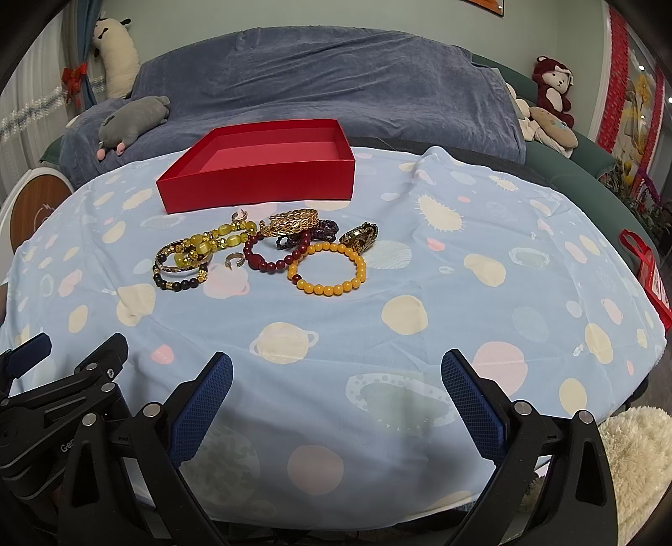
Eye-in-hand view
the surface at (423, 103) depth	99 centimeters
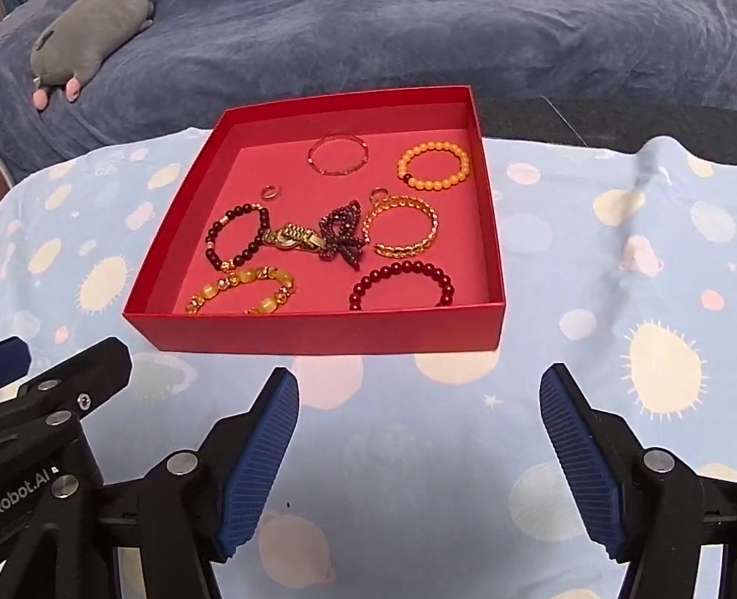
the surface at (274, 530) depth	21 centimeters
